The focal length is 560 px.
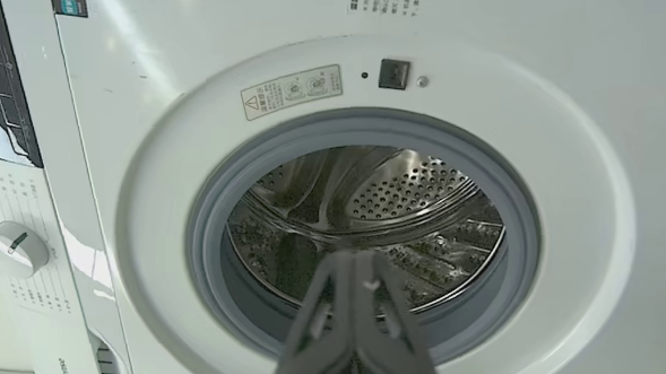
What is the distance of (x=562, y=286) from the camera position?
1.783ft

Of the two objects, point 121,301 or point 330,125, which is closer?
point 330,125

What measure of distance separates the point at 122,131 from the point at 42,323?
28.6cm

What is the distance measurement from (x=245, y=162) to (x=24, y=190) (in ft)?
0.645

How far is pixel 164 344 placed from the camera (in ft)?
1.954

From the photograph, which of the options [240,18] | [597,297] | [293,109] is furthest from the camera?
[597,297]

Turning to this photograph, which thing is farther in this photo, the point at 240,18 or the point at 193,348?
the point at 193,348

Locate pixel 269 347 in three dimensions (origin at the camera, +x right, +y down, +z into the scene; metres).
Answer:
(-0.071, 0.175, 0.602)

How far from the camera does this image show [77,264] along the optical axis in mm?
533

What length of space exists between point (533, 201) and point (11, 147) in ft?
1.453

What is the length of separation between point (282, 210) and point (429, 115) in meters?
0.543

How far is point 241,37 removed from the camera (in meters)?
0.398

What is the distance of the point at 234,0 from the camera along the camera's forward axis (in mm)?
385

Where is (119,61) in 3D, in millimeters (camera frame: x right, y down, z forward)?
(-153, -89, 414)

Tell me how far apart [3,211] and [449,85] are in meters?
0.407

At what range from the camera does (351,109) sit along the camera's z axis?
0.457 metres

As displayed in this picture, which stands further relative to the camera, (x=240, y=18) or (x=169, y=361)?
(x=169, y=361)

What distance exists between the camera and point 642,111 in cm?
42.1

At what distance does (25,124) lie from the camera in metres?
0.452

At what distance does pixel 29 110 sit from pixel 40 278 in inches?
7.65

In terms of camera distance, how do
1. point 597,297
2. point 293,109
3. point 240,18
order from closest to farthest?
point 240,18 < point 293,109 < point 597,297

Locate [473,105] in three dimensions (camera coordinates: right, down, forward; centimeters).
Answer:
(10.9, -6.3, 44.4)

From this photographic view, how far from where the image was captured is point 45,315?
586 millimetres
